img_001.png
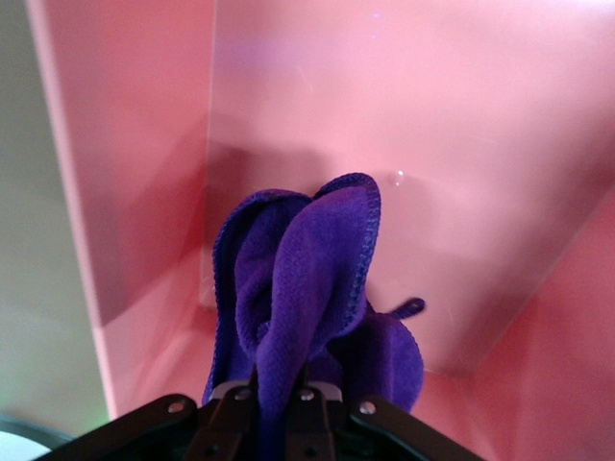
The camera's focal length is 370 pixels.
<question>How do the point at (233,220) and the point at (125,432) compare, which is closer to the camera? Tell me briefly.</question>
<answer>the point at (125,432)</answer>
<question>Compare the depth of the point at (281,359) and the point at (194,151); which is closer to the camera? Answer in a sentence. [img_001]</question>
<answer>The point at (281,359) is nearer.</answer>
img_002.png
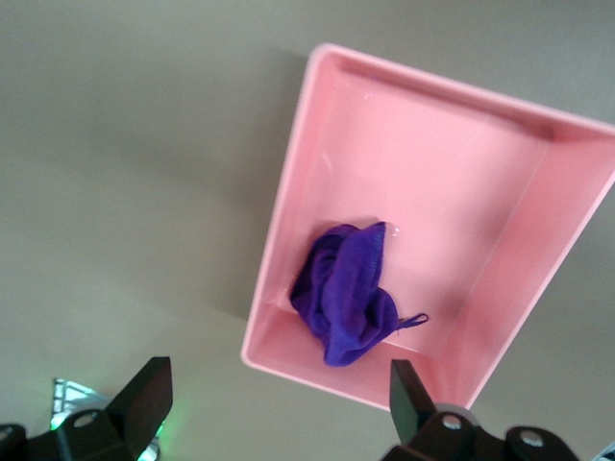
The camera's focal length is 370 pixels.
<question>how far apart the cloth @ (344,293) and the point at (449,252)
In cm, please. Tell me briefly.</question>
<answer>Looks like 13.3 centimetres.</answer>
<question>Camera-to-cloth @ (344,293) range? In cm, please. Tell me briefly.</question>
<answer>37.8 centimetres, roughly.</answer>
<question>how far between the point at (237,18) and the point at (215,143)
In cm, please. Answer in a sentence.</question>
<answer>I get 12.7 centimetres.</answer>
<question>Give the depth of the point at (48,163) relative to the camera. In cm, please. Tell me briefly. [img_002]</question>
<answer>Approximately 45.9 centimetres.</answer>
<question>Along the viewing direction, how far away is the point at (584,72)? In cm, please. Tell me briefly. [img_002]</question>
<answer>Maybe 33.3 centimetres.</answer>
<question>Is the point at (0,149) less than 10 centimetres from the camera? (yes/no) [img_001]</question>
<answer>no</answer>
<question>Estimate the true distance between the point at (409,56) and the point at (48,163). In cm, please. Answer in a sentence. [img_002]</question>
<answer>I get 44.2 centimetres.</answer>
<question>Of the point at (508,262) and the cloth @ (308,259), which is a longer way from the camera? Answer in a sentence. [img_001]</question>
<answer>The point at (508,262) is further away.</answer>
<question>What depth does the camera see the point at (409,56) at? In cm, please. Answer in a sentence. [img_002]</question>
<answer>The point at (409,56) sits about 35.0 centimetres away.</answer>
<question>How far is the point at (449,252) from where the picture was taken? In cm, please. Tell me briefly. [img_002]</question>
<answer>Around 41.6 centimetres.</answer>
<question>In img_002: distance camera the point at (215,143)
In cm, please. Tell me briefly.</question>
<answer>Around 41.4 centimetres.</answer>
